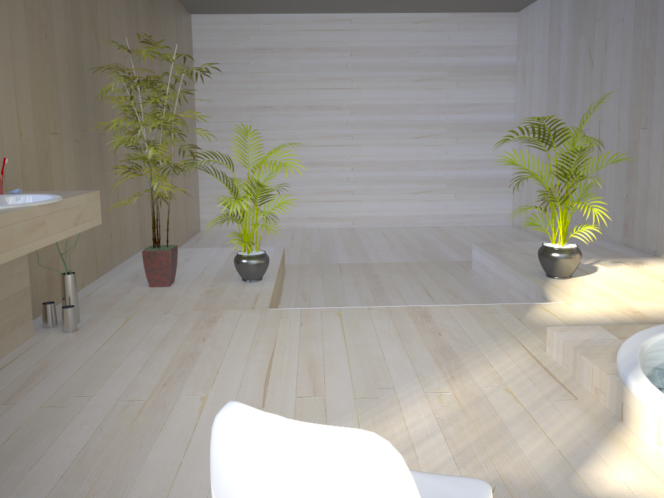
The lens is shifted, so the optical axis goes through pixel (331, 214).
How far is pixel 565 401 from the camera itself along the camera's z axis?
2.23 meters

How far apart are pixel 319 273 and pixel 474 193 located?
3694 millimetres

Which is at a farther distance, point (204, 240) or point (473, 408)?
point (204, 240)

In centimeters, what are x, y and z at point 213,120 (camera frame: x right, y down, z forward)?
(-167, -133, 812)

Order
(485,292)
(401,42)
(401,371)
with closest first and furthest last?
(401,371) → (485,292) → (401,42)

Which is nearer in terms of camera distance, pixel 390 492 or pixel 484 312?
pixel 390 492

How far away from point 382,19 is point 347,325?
592cm

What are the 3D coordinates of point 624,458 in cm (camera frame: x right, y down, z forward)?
(93, 78, 184)

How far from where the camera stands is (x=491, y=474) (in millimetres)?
1757

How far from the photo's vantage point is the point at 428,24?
26.4 feet

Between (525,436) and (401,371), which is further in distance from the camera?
(401,371)

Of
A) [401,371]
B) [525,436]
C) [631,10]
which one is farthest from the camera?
[631,10]

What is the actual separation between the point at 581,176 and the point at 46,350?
3.38 meters

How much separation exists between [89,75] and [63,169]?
0.86m

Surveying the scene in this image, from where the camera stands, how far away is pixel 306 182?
8284 mm

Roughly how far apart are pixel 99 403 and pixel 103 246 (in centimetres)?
242

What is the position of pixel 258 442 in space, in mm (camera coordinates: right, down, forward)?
(-94, 290, 730)

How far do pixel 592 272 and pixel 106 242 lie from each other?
3.77 meters

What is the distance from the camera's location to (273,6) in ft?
24.6

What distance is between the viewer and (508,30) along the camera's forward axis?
8099 mm

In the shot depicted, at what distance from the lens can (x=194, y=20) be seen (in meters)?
7.94

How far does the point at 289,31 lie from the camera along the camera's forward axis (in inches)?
315

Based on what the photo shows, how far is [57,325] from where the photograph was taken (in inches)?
127
